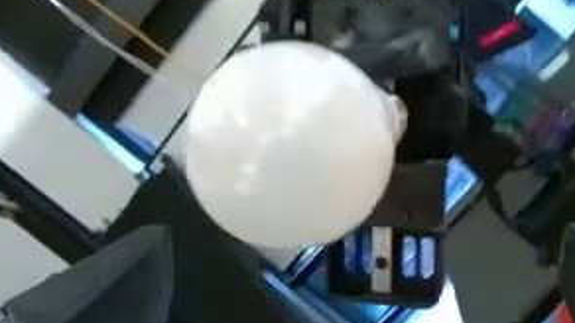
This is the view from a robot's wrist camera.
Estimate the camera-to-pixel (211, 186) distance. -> 17.3 cm
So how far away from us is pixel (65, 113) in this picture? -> 349.3 cm
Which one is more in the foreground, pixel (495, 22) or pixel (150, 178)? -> Pixel (495, 22)
